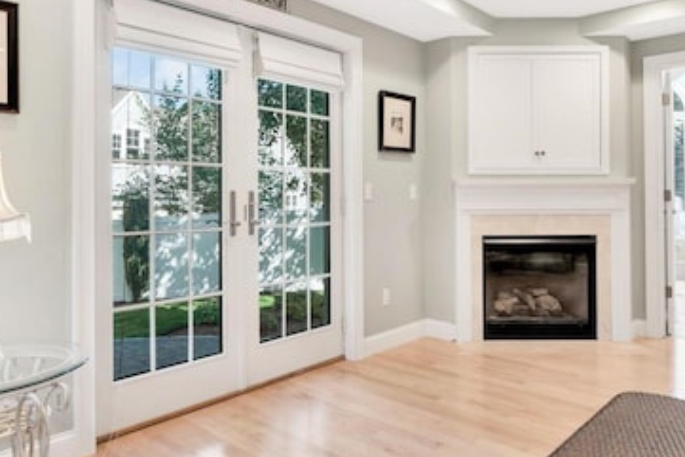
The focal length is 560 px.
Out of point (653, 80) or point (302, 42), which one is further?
point (653, 80)

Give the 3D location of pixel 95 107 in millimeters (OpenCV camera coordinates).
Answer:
(-1082, -533, 2336)

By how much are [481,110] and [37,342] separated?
338 cm

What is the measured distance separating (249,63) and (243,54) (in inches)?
2.4

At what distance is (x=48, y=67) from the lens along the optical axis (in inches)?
85.0

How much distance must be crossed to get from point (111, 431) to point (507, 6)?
144 inches

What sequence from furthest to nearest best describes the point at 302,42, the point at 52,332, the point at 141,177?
the point at 302,42, the point at 141,177, the point at 52,332

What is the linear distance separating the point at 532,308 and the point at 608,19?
2.20 meters

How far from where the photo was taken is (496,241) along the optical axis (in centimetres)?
434

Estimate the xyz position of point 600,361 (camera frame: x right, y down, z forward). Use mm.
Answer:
(1676, 867, 3868)

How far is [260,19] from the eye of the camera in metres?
3.07

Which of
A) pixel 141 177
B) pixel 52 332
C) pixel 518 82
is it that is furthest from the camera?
pixel 518 82

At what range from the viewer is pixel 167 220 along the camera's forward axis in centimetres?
273

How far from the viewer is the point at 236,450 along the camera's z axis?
242 centimetres

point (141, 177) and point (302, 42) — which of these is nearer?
point (141, 177)

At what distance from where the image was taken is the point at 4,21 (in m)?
2.01

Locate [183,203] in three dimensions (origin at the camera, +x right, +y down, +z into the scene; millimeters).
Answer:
(-823, -129, 2790)

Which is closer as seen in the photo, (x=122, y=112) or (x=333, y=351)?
(x=122, y=112)

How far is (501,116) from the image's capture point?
169 inches

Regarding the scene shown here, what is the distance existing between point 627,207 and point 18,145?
4042 millimetres

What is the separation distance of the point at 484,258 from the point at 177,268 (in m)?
2.47

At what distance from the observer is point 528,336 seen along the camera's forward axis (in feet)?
14.3

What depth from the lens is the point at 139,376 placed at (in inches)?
103
